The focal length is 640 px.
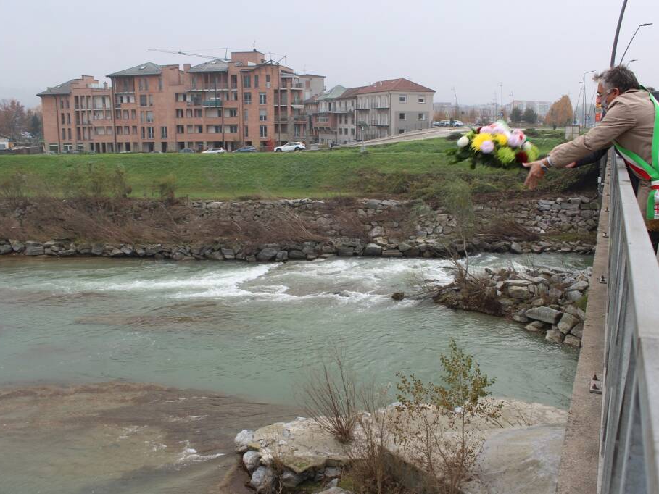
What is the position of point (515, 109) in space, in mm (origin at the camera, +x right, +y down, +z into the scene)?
(5130, -3802, 17474)

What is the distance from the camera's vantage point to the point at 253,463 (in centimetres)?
926

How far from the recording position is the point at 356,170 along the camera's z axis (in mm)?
43037

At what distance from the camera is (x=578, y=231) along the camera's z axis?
103ft

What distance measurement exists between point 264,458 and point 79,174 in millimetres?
31606

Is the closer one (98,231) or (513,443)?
(513,443)

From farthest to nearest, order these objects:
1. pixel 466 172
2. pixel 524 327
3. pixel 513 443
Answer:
pixel 466 172
pixel 524 327
pixel 513 443

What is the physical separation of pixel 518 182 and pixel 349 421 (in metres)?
29.8

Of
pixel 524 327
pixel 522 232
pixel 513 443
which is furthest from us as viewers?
pixel 522 232

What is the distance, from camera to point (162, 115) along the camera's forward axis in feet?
254

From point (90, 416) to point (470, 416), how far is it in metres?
7.36

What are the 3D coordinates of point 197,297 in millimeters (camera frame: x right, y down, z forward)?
(-4277, 1634, 20766)

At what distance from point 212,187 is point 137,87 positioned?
40.0 m

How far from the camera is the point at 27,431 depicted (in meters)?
11.3

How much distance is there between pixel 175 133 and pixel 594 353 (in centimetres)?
7627

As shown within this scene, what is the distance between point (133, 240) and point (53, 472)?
22890 mm

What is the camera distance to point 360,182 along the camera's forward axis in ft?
136

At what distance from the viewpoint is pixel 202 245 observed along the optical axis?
3041cm

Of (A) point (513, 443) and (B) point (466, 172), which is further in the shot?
(B) point (466, 172)

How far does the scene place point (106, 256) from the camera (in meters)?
30.3

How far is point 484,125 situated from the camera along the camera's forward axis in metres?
6.71

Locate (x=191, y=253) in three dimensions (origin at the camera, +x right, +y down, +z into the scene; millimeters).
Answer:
(-6377, 319, 29664)

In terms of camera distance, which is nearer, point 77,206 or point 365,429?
point 365,429
